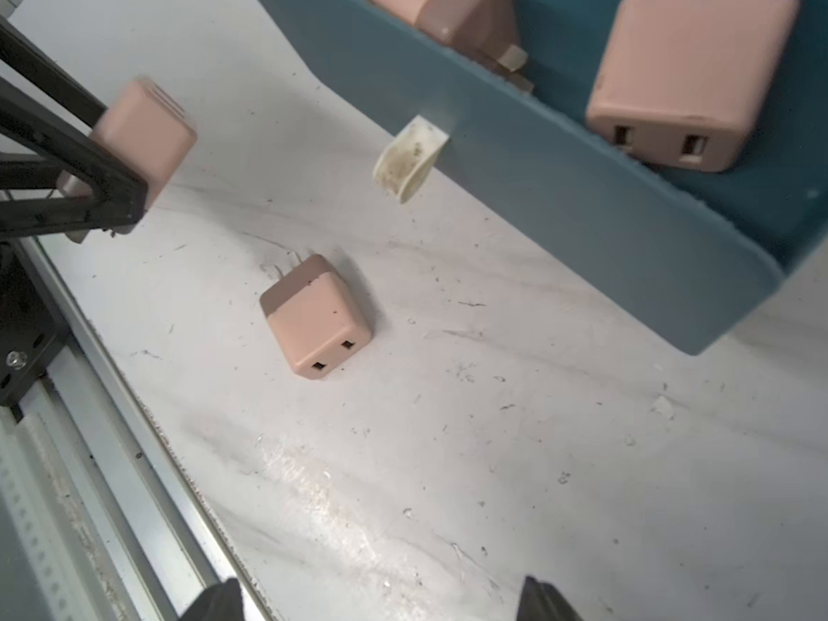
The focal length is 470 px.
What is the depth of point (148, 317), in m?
0.307
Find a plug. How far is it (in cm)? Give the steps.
Pixel: (320, 327)
Edge pixels: (289, 272), (339, 364)
Apparent size = sqrt((339 - 289)^2 + (364 - 272)^2) = 105 px
Actual size: about 5.1 cm
Distance = focal length * actual size / apparent size = 470 * 5.1 / 105 = 22.8 cm
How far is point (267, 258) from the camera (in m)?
0.286
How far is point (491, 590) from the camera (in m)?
0.197
